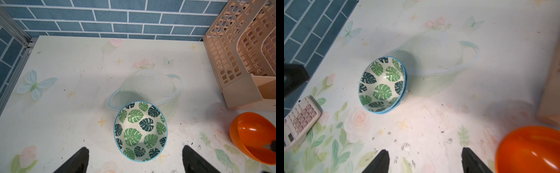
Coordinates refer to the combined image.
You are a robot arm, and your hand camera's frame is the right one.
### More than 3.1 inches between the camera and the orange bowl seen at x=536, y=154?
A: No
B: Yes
B

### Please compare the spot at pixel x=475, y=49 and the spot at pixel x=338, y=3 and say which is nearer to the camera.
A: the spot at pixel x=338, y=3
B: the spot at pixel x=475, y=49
B

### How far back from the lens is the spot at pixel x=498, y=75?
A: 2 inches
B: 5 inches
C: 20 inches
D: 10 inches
D

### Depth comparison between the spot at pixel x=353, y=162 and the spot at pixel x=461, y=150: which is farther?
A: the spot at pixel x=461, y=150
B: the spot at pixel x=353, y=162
B

